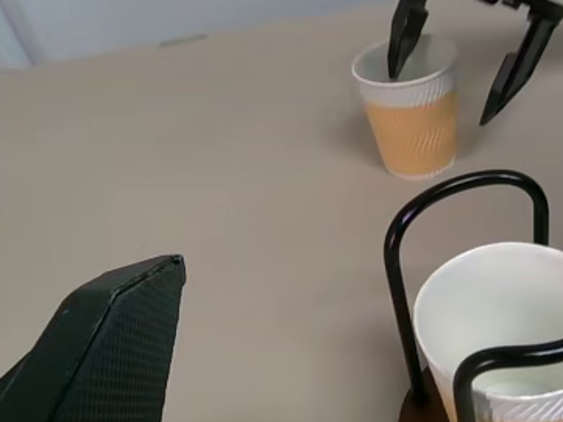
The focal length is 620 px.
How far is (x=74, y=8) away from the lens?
0.882 metres

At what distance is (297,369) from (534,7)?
9.72 inches

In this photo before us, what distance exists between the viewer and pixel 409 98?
37.6 centimetres

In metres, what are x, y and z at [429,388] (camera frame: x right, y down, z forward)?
(0.069, 0.083, 0.284)

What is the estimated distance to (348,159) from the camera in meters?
0.434

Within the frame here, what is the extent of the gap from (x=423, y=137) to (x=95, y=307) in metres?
0.341

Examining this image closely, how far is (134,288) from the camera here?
3.31 inches

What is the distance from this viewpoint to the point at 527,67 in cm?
36.8

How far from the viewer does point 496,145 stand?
0.415 m

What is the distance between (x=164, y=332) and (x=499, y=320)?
187mm

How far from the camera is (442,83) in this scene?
0.374 meters

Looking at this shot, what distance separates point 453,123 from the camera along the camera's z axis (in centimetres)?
40.0

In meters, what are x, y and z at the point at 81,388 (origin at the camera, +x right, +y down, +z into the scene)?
(-0.022, 0.019, 0.068)

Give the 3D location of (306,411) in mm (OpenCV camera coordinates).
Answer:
(12, 97, 298)

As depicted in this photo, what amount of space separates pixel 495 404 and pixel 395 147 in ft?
0.746

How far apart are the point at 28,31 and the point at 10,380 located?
960mm

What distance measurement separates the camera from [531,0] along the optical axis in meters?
0.346
